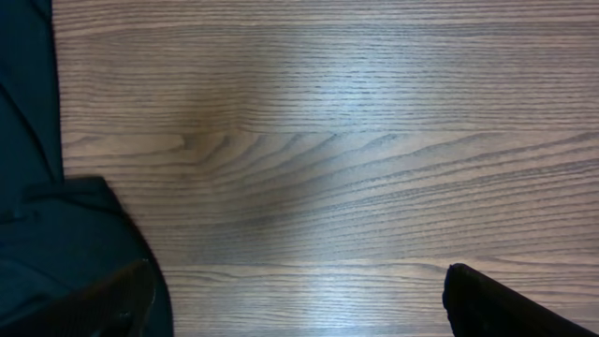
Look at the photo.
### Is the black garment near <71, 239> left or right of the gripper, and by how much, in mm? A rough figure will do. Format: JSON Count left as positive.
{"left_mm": 201}

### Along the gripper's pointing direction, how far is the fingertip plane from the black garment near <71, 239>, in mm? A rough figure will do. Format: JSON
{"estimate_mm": 139}

